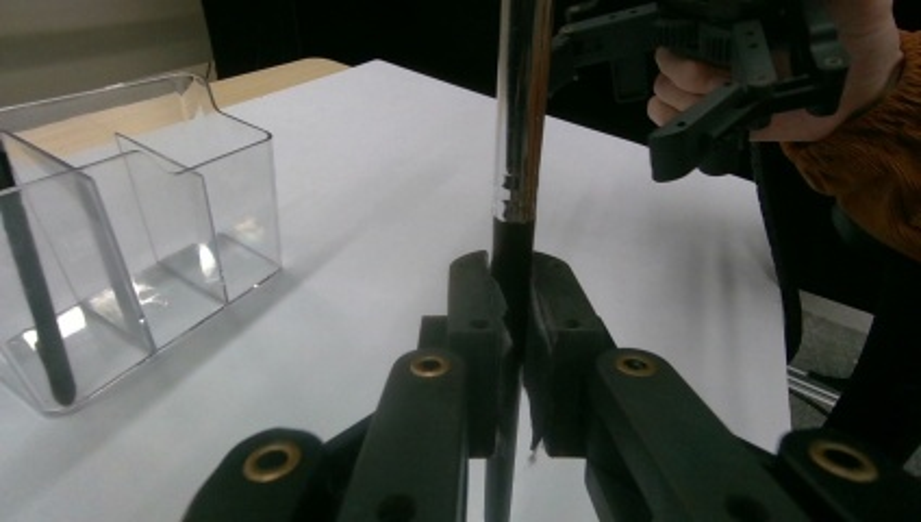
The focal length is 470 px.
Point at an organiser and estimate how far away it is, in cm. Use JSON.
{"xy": [140, 214], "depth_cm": 18.4}
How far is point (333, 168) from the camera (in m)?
0.386
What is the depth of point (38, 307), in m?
0.165
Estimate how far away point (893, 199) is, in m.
0.285
